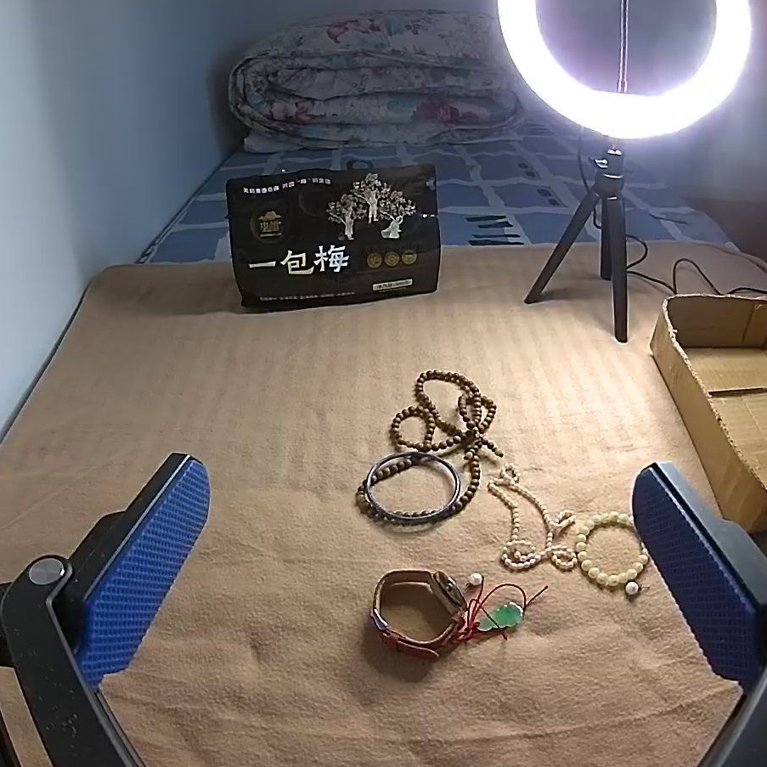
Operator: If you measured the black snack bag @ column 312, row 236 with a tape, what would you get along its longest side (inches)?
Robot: 9.2 in end to end.
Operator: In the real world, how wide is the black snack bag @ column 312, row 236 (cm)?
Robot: It measures about 14.9 cm.
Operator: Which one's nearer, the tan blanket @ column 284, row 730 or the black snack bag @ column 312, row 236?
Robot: Pretty sure it's the tan blanket.
